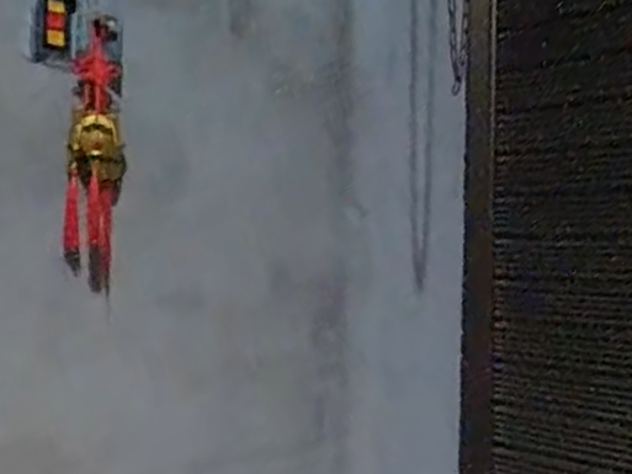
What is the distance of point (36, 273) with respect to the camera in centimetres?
90.3

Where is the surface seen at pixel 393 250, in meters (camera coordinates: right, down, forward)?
(0.161, 0.028, 1.509)

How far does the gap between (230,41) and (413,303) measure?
689 mm

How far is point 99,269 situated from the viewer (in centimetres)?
95.5

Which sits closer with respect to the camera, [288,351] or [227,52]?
[227,52]

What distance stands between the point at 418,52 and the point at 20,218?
0.890m

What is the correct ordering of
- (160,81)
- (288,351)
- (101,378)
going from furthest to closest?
1. (288,351)
2. (160,81)
3. (101,378)

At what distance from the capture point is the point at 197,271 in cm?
115.2

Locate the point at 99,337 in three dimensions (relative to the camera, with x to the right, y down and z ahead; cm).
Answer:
(-29.2, 13.6, 97.4)

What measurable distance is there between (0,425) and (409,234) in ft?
2.836

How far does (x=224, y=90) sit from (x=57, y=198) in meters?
0.340

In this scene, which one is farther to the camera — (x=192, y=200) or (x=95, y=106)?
(x=192, y=200)

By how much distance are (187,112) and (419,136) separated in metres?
0.549

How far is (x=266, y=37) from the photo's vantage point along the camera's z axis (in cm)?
113.9

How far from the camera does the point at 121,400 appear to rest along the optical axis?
1003 millimetres

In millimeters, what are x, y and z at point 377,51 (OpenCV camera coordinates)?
(121, -367, 1431)

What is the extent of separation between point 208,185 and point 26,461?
47.7 cm

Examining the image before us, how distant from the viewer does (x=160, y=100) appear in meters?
1.091

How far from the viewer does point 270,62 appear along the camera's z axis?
3.758ft

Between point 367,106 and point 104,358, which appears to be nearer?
point 104,358

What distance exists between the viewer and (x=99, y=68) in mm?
936

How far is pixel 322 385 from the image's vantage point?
1.287 meters

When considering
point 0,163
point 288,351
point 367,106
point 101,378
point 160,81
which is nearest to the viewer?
point 0,163
